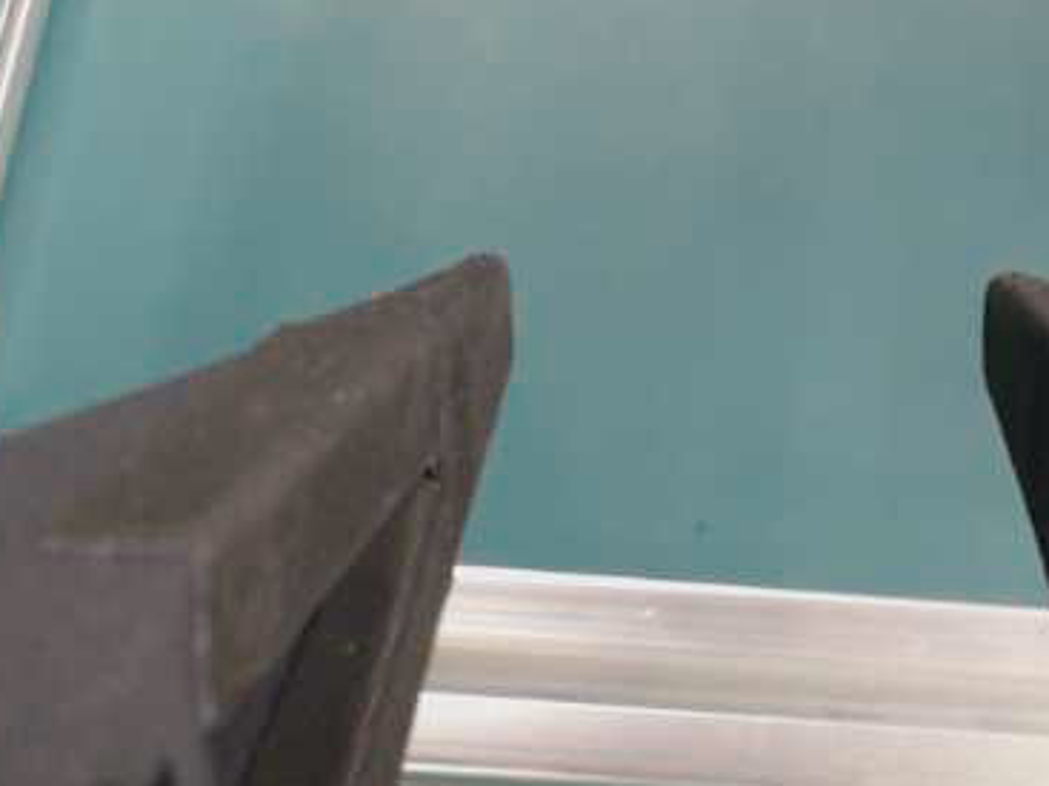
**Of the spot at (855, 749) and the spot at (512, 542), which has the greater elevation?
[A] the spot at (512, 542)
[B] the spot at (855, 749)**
B

